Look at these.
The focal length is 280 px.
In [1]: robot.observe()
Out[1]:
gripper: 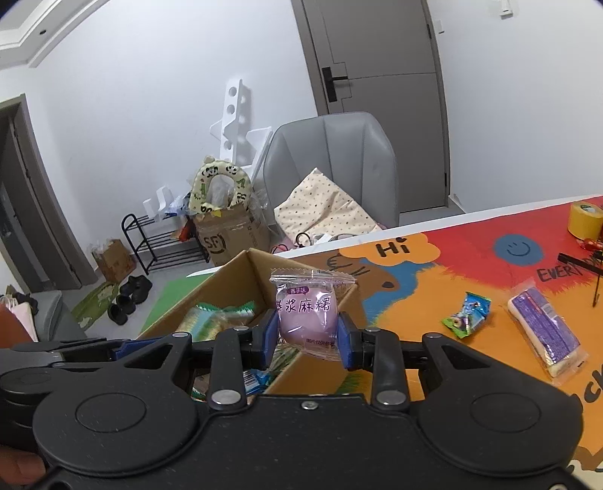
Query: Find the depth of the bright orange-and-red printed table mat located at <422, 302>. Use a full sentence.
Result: In this image, the depth of the bright orange-and-red printed table mat located at <422, 302> is roughly 13.4 inches.
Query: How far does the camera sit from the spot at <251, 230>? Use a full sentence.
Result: The spot at <251, 230> lies at roughly 68.7 inches from the camera.
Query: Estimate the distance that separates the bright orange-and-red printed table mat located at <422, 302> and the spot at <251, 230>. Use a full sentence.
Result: Going straight from the bright orange-and-red printed table mat located at <422, 302> to the spot at <251, 230> covers 59.3 inches.
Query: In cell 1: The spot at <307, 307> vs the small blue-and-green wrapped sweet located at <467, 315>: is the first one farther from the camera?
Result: No
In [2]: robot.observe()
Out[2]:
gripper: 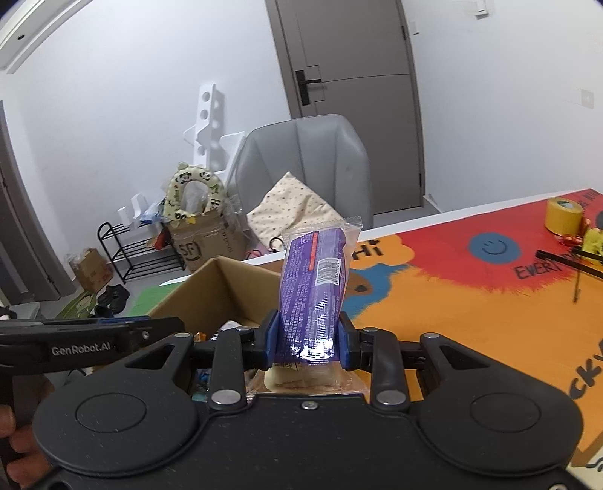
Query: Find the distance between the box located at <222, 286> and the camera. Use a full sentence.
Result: Relative to the camera, the box located at <222, 286> sits at a depth of 13.3 inches.
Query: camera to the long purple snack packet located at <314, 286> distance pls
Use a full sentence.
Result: Seen from the camera, the long purple snack packet located at <314, 286> lies at a depth of 5.8 inches.
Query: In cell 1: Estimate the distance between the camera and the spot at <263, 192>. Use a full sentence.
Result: The distance from the camera to the spot at <263, 192> comes out to 70.2 inches.
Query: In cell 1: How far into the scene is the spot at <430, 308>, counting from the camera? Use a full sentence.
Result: The distance from the camera to the spot at <430, 308> is 12.9 inches.
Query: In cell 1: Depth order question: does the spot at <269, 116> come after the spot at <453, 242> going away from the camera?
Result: Yes
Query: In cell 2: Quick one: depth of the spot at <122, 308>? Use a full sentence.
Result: Measured from the camera, the spot at <122, 308> is 66.5 inches away.
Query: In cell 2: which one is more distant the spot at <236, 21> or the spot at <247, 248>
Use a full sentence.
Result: Of the pair the spot at <236, 21> and the spot at <247, 248>, the one farther out is the spot at <247, 248>.
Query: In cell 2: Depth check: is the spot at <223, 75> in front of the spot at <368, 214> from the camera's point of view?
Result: No
